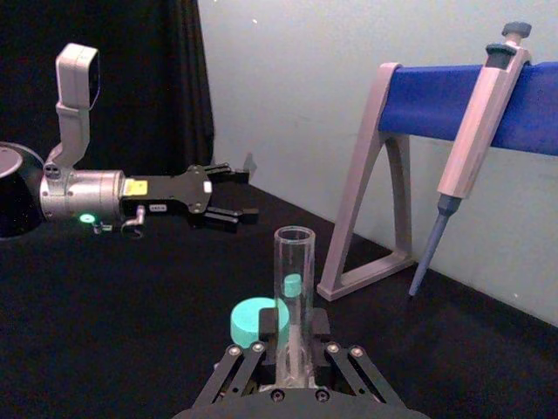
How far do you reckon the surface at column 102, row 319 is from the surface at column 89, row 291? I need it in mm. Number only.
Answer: 71
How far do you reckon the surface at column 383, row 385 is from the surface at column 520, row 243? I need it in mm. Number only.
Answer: 367
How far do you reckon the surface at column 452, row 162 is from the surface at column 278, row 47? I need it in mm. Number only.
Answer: 512
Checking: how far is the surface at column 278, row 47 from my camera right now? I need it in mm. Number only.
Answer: 679
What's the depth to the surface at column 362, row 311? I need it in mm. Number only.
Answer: 401
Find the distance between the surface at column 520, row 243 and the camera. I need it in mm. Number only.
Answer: 393
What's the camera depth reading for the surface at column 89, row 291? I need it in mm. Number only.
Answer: 430
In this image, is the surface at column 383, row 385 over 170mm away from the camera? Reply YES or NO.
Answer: NO.
